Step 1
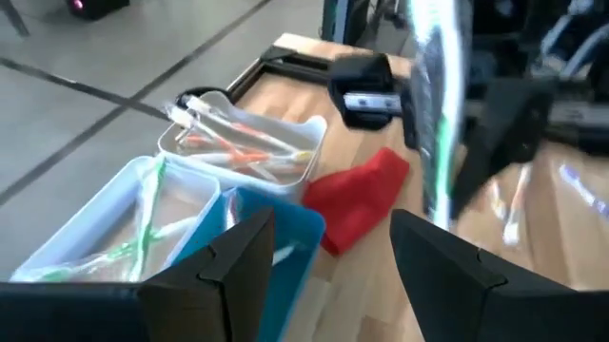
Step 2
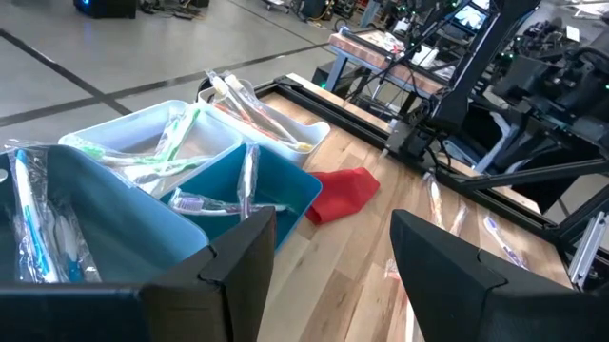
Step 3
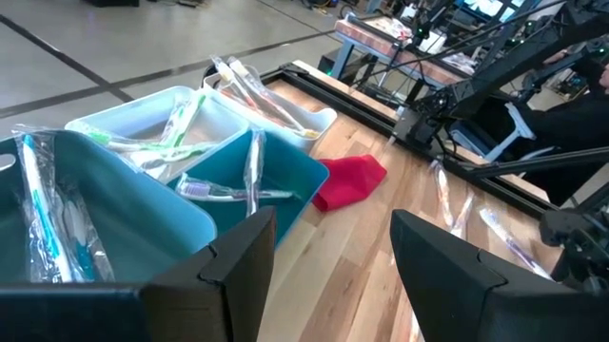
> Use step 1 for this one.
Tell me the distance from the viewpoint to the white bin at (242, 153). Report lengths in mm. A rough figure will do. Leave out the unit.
419
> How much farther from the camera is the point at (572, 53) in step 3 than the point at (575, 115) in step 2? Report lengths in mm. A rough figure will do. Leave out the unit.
933
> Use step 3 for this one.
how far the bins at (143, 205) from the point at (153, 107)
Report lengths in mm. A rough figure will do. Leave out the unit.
179
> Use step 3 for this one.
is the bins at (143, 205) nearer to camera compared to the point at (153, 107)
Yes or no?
Yes
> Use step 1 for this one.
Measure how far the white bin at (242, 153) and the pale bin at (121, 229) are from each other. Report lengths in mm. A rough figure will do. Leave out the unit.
176
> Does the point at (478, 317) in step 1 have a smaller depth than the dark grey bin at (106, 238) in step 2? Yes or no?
Yes
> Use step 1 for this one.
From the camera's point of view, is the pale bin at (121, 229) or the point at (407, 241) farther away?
pale bin at (121, 229)
